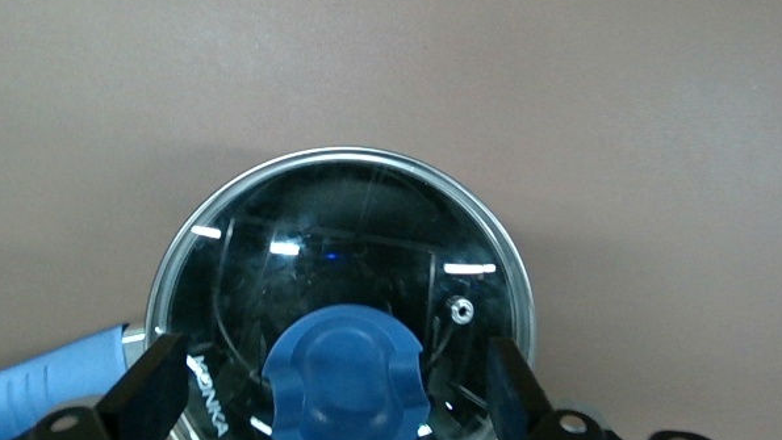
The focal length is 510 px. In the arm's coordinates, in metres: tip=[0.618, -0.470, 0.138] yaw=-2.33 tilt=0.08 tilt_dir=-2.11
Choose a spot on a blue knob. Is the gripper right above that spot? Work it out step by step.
Blue knob: pixel (346, 384)
Spot straight below the gripper: (338, 330)
Offset right in the image ≈ 0.002 m
Offset up in the image ≈ -0.020 m
Image right, in the arm's axes = (cos(yaw), sin(yaw)) = (cos(-2.33), sin(-2.33)) = (-0.688, -0.725)
Image up, in the arm's axes = (-sin(yaw), cos(yaw)) = (0.725, -0.688)
Move = offset right * image right + offset up * image up = 0.002 * (-0.688, -0.725) + (-0.020) * (0.725, -0.688) = (-0.016, 0.012) m
Goal = tip + move = (0.618, -0.470) + (-0.016, 0.012) = (0.602, -0.458) m
Distance to move = sqrt((-0.016)^2 + 0.012^2) = 0.02000 m
Lined up (within 0.02 m)? 0.02000 >= 0.02, so no
